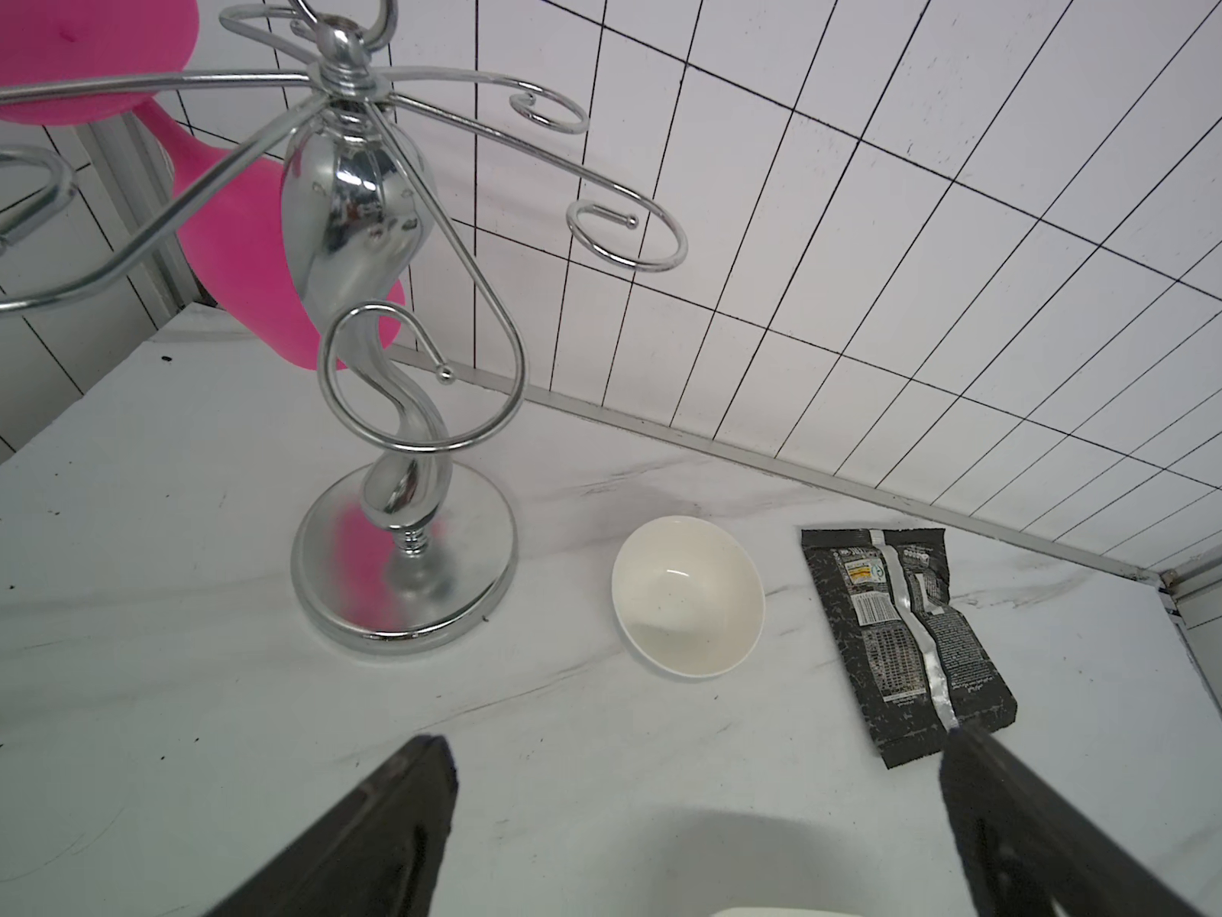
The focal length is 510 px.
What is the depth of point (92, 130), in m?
0.370
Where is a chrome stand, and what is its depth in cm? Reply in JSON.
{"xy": [405, 539], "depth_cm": 35.7}
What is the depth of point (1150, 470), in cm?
56.1
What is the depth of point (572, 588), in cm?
41.3
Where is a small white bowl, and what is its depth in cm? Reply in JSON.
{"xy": [685, 578], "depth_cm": 42.5}
